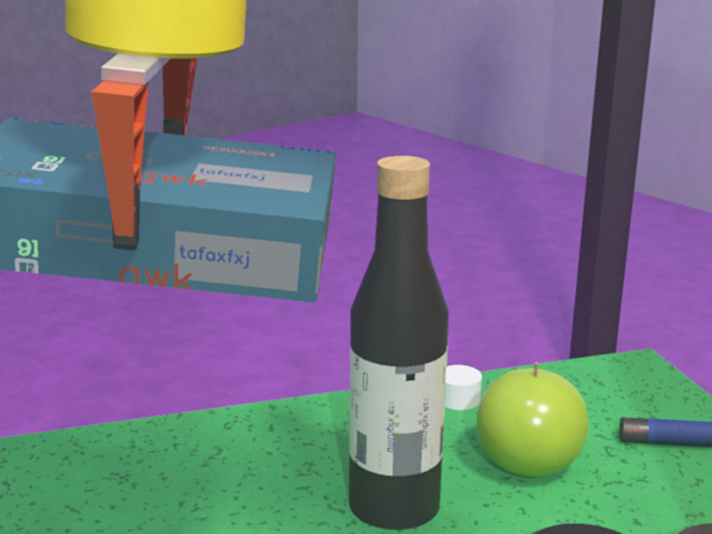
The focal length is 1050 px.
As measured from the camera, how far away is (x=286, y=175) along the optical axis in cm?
49.0

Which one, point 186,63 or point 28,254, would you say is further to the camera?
point 186,63

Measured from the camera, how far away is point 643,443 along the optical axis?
0.761m

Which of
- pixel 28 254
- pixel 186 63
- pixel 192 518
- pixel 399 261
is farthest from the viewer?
pixel 192 518

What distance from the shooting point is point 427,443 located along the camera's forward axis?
64.6 cm

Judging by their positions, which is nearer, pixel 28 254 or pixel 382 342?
pixel 28 254

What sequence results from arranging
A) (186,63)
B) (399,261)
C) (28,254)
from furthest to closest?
1. (399,261)
2. (186,63)
3. (28,254)

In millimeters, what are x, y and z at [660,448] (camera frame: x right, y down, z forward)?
(220, 130, 756)

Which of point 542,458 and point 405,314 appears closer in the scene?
point 405,314

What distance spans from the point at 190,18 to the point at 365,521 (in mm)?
364

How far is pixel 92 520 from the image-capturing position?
0.668m

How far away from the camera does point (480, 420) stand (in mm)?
710

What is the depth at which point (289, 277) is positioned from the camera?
17.91 inches

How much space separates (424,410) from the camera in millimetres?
635

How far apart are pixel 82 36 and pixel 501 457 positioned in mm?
403

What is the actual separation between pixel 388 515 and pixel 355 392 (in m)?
0.083

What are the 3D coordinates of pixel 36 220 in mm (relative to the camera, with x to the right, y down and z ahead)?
(-137, -20, 448)

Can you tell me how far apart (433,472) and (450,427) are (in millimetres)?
123

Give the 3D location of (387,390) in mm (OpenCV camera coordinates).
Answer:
(19, 74, 626)

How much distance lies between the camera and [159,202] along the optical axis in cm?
44.4

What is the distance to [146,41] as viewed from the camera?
0.426m

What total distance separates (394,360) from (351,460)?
0.088 metres

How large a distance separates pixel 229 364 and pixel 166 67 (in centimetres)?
216.7
